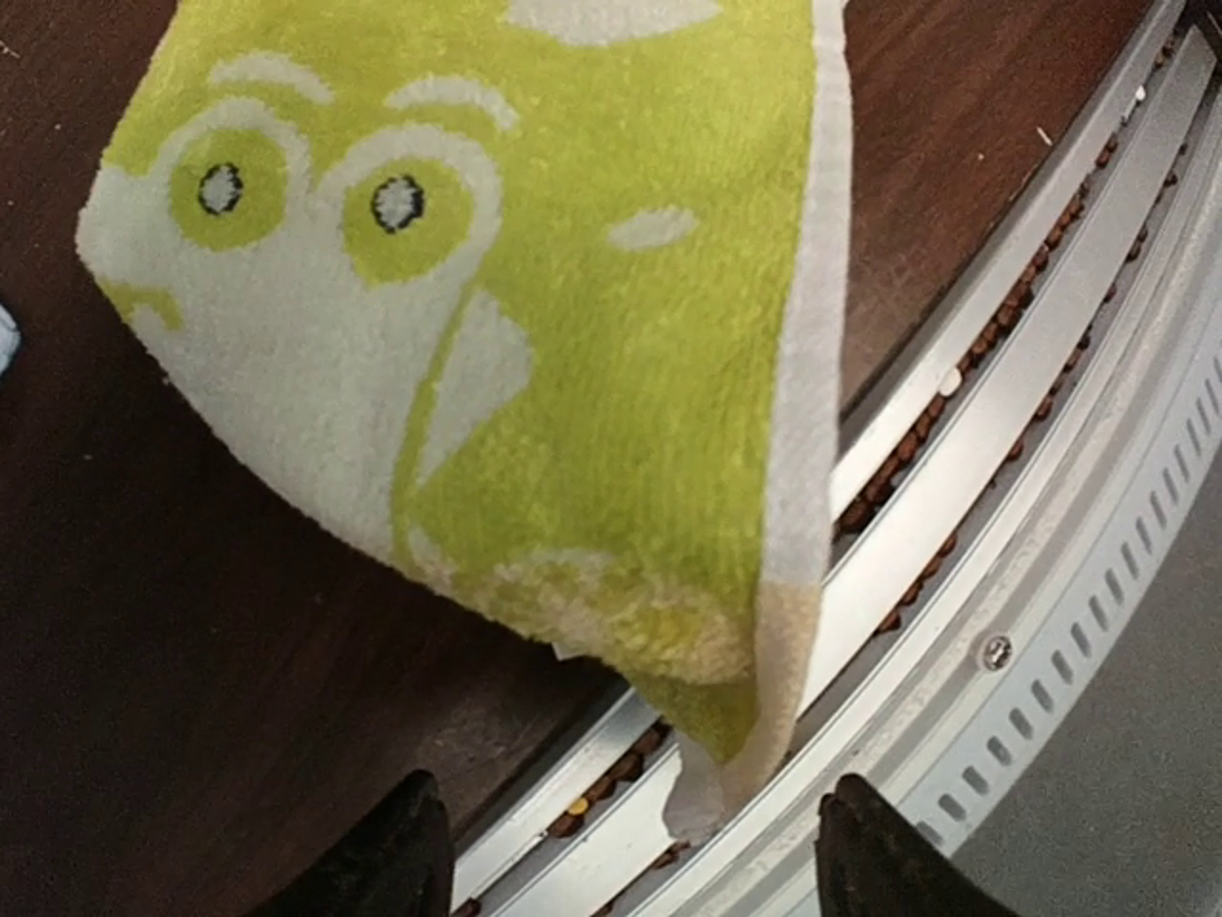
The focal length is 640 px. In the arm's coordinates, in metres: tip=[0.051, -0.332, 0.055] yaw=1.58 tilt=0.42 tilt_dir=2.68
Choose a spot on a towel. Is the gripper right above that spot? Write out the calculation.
Towel: at (485, 268)
Spot straight below the gripper: (592, 699)
Offset right in the picture: about -0.022 m
Offset up in the picture: about 0.084 m
Picture right, in the arm's axes = (cos(yaw), sin(yaw)) = (cos(1.58), sin(1.58)) = (-0.009, 1.000)
Picture up, in the arm's axes = (-sin(yaw), cos(yaw)) = (-1.000, -0.009)
Move = offset right * picture right + offset up * picture up = -0.022 * (-0.009, 1.000) + 0.084 * (-1.000, -0.009) = (-0.084, -0.023) m
Goal = tip + move = (0.051, -0.332) + (-0.084, -0.023) = (-0.033, -0.355) m
Distance to move = sqrt((-0.084)^2 + (-0.023)^2) = 0.087 m
Lined up (within 0.02 m)? 0.087 >= 0.02, so no
